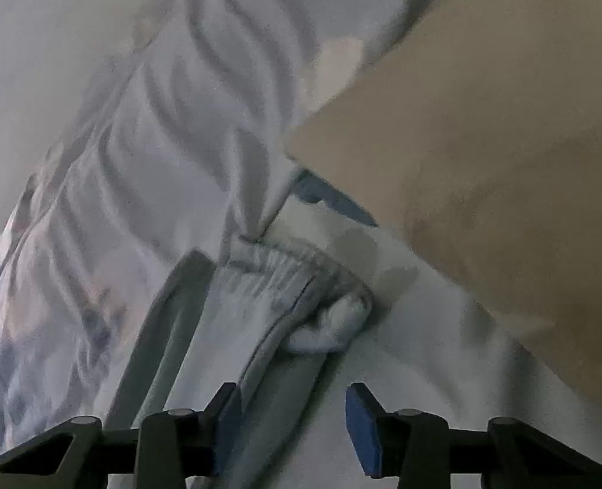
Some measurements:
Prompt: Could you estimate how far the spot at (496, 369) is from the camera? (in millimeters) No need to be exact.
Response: 159

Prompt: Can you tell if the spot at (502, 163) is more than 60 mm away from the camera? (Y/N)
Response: Y.

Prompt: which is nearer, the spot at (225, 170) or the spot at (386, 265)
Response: spot at (386, 265)

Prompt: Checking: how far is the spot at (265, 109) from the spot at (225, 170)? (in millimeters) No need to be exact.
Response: 89

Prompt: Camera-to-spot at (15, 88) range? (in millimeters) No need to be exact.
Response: 896

